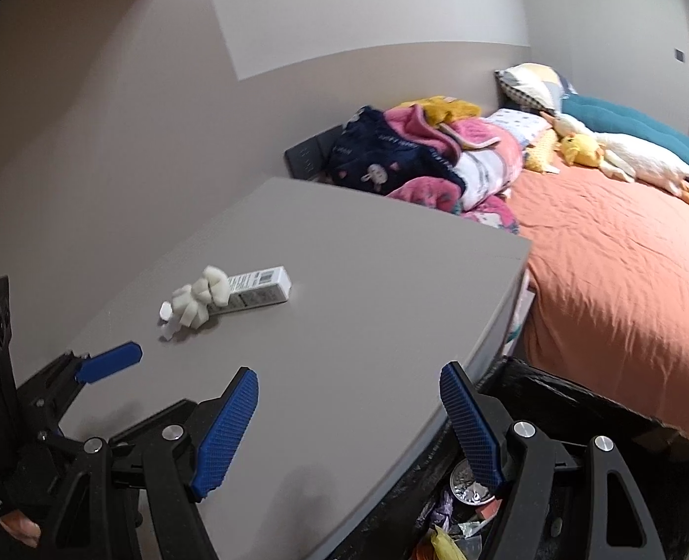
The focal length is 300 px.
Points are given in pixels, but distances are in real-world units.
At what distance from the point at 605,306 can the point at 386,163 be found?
59.3 cm

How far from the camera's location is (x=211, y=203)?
0.509 m

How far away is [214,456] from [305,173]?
627mm

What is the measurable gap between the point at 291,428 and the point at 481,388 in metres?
0.195

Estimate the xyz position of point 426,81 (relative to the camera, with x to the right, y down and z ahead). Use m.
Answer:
(0.263, -0.656, 0.814)

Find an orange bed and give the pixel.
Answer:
(618, 275)

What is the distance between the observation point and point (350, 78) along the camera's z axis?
0.612m

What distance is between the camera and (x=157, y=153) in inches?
15.58

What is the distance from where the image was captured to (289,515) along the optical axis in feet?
0.513

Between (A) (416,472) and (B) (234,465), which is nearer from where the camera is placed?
(B) (234,465)

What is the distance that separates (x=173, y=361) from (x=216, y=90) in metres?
0.443

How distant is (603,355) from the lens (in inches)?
20.01

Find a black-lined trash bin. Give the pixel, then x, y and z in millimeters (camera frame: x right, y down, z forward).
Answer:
(594,413), at (270, 141, 218)

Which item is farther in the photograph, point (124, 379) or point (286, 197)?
point (286, 197)

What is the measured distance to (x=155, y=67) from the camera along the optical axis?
1.054 feet

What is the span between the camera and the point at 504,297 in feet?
0.810

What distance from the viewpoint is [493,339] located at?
278 millimetres

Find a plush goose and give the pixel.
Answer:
(633, 157)

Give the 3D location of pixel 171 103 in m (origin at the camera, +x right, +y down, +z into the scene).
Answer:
(-0.284, -0.293, 0.375)

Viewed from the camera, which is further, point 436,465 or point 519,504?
point 436,465
